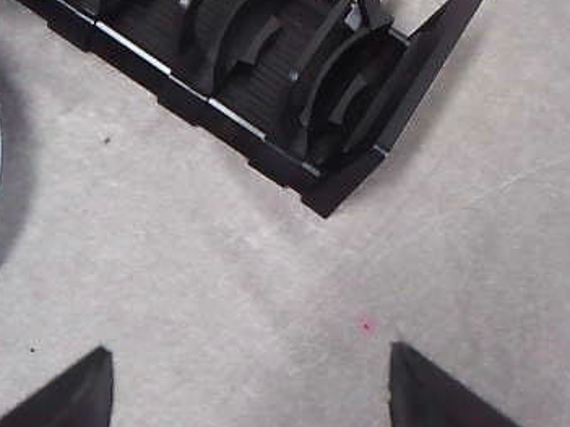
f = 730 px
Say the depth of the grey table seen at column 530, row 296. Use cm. 39.9 centimetres
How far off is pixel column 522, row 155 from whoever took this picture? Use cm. 42.9 centimetres
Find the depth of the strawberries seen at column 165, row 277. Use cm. I can't find the strawberries in this picture.
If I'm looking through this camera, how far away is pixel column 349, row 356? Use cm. 35.9 centimetres
